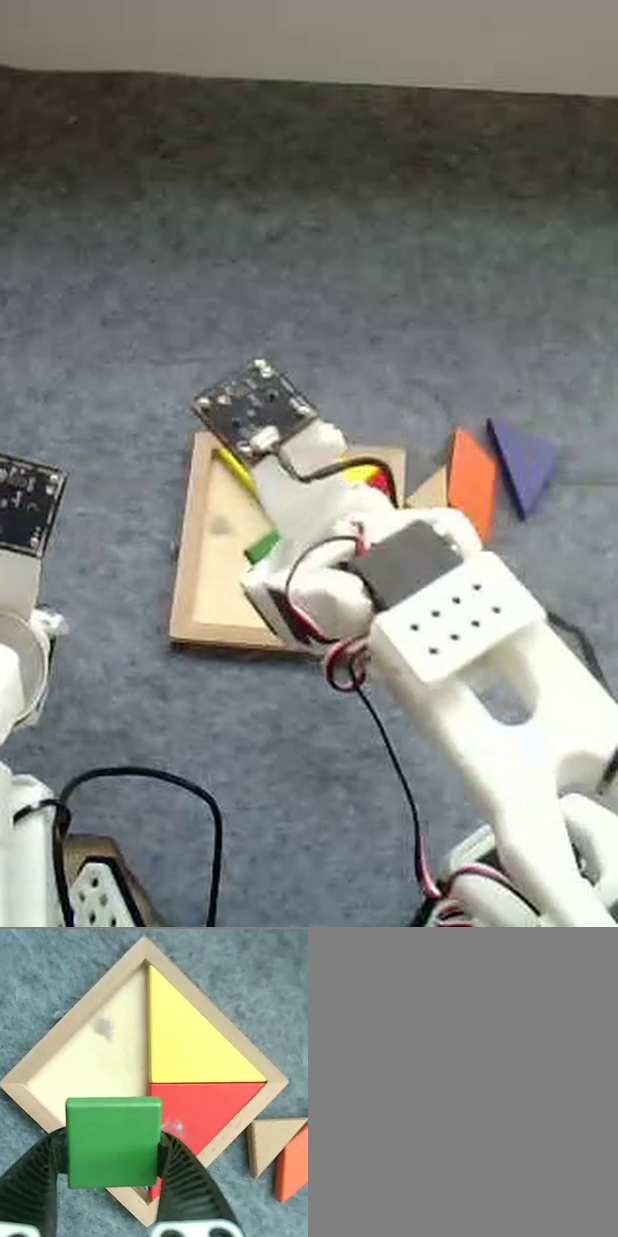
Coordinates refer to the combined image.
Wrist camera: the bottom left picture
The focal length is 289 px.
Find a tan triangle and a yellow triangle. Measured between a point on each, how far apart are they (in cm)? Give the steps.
Tan triangle: pixel (268, 1144), depth ≈ 17.0 cm
Yellow triangle: pixel (190, 1038), depth ≈ 16.8 cm
Gap in the image plane ≈ 7.7 cm
Depth gap = 17.0 − 16.8 = 0.2 cm
Total distance = √(gap in the image plane² + depth gap²) = √(7.7² + 0.2²) = 7.7 cm
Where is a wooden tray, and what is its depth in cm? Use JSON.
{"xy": [71, 1013], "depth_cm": 16.5}
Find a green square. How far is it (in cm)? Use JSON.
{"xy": [113, 1142], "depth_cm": 10.8}
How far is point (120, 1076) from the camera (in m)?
0.174
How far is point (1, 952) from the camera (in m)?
0.173
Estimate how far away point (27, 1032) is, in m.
0.174
